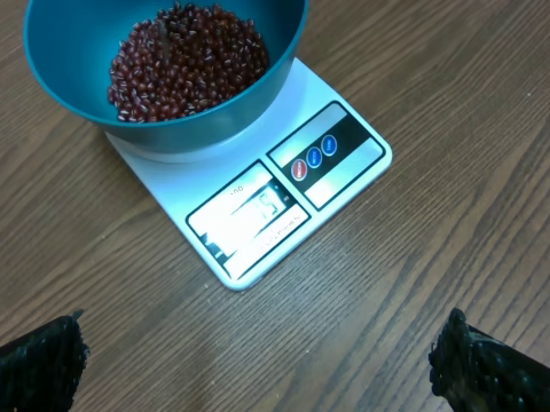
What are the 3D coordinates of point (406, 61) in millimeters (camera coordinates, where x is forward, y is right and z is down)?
(311, 109, -120)

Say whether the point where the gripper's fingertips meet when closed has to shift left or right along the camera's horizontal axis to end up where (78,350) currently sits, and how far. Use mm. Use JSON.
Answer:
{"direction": "left", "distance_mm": 47}

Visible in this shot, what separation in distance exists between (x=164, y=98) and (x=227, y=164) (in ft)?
0.20

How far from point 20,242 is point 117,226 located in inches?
3.00

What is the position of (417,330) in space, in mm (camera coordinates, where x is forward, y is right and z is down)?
(239, 91, 80)

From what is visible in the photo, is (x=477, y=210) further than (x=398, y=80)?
No

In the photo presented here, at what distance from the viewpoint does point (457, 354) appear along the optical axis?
0.296ft

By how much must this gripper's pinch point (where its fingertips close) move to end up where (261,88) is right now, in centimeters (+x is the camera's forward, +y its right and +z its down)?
(9.5, -0.4, -9.4)

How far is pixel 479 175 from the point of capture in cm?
27.3

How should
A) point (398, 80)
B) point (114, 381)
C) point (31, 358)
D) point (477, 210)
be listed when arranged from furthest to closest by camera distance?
point (398, 80)
point (477, 210)
point (114, 381)
point (31, 358)

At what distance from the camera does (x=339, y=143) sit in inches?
10.53

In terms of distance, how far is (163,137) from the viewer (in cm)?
19.8

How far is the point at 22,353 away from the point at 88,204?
232 mm

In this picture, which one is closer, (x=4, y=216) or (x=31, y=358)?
(x=31, y=358)

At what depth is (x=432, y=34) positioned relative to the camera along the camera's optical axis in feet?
1.04

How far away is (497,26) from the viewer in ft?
1.04

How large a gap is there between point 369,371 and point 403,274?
2.63 inches

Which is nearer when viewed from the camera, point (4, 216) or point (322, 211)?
point (322, 211)

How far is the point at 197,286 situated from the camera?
256 mm

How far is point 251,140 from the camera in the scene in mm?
268

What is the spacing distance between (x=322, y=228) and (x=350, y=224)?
0.064 ft

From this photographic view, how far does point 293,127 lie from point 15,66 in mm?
269

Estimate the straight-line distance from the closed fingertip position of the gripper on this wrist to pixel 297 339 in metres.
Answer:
0.16

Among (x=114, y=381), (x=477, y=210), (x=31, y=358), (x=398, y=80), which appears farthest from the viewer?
(x=398, y=80)

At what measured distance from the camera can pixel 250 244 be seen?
248 mm

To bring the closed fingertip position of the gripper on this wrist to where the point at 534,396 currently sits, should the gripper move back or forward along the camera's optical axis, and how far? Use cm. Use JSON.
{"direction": "back", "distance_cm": 3.0}

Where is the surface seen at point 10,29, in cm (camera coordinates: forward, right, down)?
(35.0, -25.5, -17.1)
